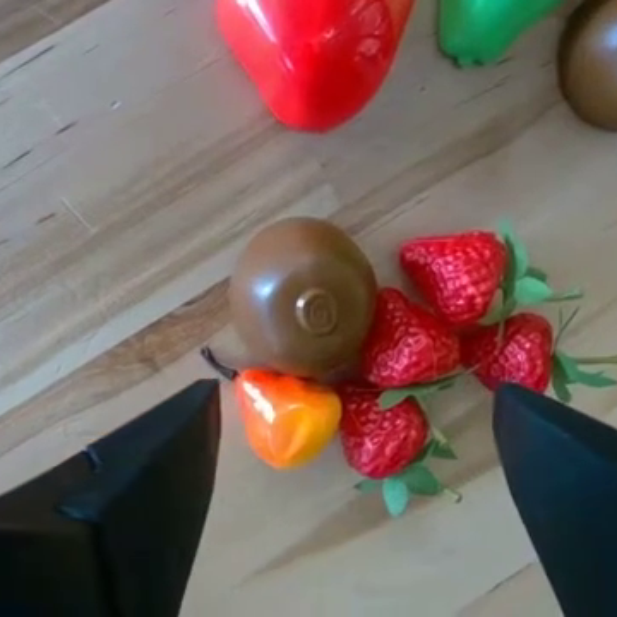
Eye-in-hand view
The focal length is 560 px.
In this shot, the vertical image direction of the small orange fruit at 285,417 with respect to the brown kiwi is down.
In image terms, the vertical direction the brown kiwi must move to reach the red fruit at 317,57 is up.
